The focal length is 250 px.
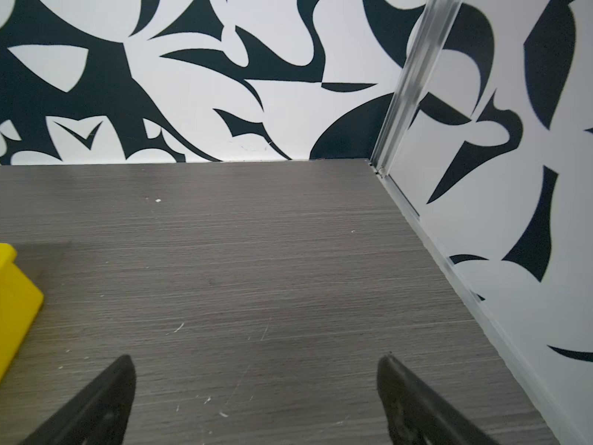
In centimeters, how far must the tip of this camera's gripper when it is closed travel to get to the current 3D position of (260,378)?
16.2

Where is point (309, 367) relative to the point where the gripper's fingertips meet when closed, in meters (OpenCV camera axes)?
(0.025, 0.081, 0.151)

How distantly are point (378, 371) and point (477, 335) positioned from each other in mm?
269

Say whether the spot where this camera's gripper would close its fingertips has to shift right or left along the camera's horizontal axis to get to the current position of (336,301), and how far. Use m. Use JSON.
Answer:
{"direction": "right", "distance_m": 0.058}

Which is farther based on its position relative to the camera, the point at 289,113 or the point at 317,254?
the point at 289,113

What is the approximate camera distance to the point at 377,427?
8.73 inches

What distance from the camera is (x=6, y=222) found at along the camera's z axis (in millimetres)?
312

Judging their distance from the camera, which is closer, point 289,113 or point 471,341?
point 471,341

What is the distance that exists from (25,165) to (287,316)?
58.9 centimetres

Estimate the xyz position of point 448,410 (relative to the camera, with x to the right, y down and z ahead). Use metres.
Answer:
(0.037, 0.043, 0.067)

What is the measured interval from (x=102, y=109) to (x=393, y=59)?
51.4cm

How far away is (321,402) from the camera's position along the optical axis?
226 mm

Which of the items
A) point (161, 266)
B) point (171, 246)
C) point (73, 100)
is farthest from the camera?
point (73, 100)

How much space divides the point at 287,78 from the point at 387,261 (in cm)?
32.3

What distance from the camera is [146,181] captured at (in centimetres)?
41.3

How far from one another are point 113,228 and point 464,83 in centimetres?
54.4

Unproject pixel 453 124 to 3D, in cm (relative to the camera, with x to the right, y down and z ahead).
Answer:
(23.4, -14.0, 41.5)

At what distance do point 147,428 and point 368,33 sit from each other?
0.55 meters

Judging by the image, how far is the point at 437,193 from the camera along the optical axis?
44.8cm

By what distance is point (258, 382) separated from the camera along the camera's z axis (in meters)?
0.23

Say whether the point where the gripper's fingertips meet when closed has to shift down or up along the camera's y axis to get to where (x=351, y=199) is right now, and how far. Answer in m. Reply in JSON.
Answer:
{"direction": "up", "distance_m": 0.087}

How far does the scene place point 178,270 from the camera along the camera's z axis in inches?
11.54

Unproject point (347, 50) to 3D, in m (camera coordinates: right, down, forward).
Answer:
(0.081, -0.265, 0.425)

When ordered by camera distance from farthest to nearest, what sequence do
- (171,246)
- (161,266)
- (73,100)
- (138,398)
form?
1. (73,100)
2. (171,246)
3. (161,266)
4. (138,398)

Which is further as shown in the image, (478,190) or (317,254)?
(478,190)

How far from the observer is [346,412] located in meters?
0.22

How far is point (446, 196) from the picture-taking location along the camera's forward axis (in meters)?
0.43
